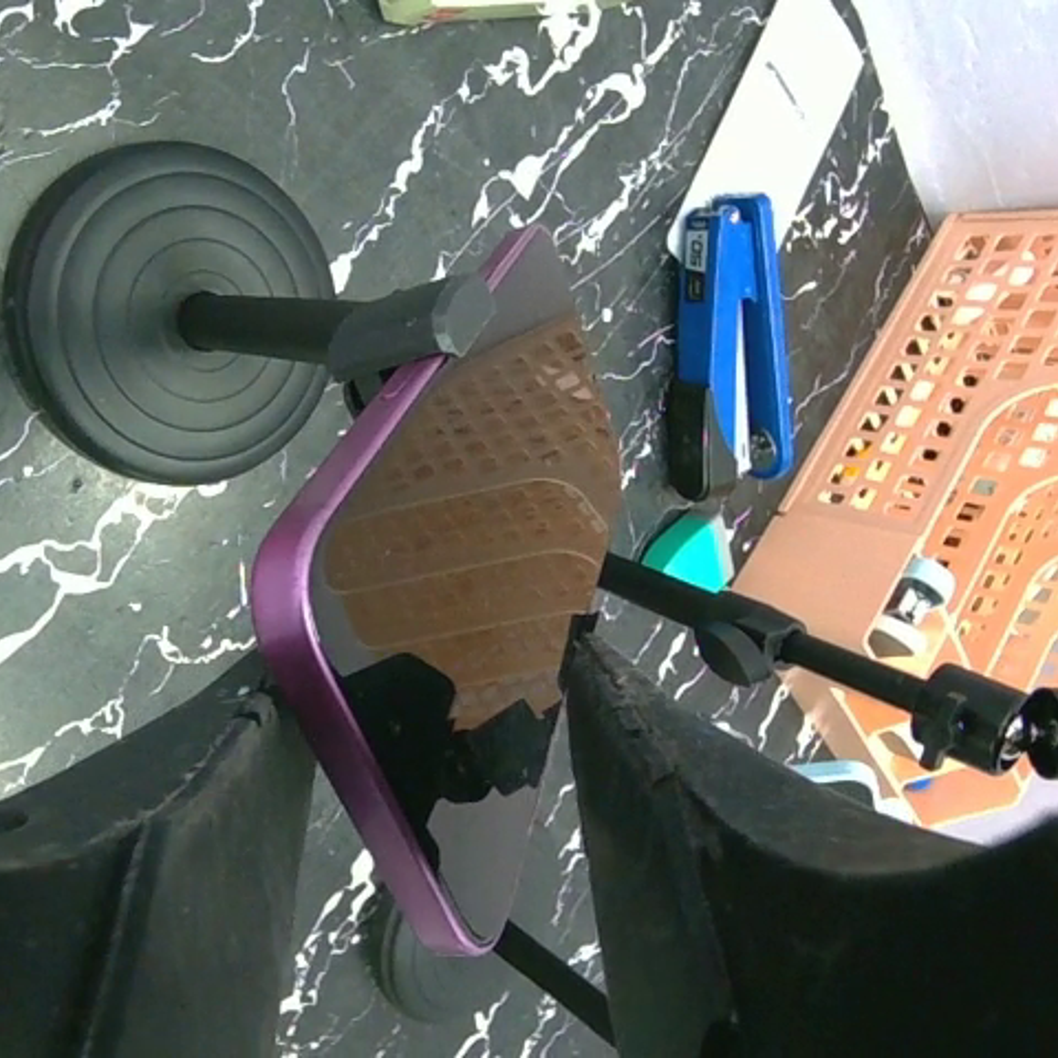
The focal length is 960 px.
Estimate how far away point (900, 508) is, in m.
0.539
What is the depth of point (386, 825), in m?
0.120
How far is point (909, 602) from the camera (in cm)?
50.8
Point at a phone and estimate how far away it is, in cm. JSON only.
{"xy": [435, 545], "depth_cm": 13.2}
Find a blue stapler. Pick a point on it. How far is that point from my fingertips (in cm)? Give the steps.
Where the fingertips would meet: pixel (439, 652), depth ≈ 14.9 cm
Blue stapler: pixel (728, 402), depth ≈ 48.4 cm
Forward = object depth − fingertip depth = 48.4 − 14.9 = 33.5 cm
Right of the fingertips ≈ 14.1 cm
Down from the fingertips ≈ -8.7 cm
Straight-line distance = √(forward² + right² + down²) = √(33.5² + 14.1² + (-8.7)²) = 37.4 cm
